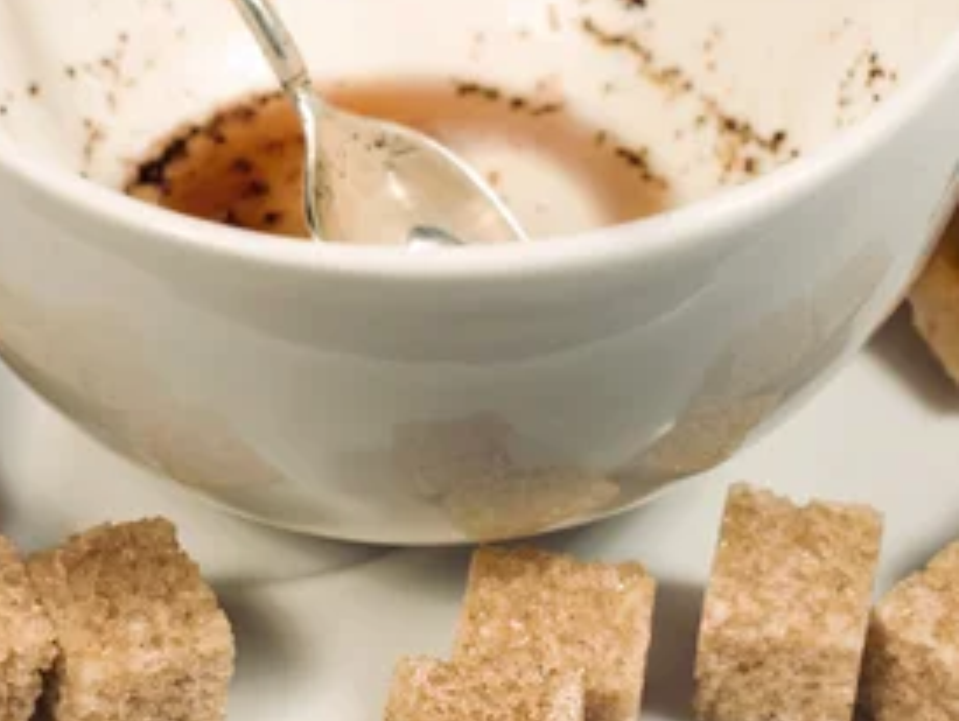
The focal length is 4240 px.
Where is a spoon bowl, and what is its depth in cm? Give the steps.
Position in the image: (393, 187)
Endpoints: (306, 148), (523, 239)
Apparent span = sqrt((523 - 306)^2 + (239 - 148)^2) = 235 px
True span: about 2.2 cm
Depth = focal length * true span / apparent span = 4240 * 2.2 / 235 = 39.7 cm
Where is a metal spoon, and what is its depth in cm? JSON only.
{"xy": [337, 141], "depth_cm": 39.7}
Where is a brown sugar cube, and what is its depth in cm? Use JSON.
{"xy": [785, 617], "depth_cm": 34.9}
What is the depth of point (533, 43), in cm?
42.4
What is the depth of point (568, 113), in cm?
41.8
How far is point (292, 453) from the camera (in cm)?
34.2
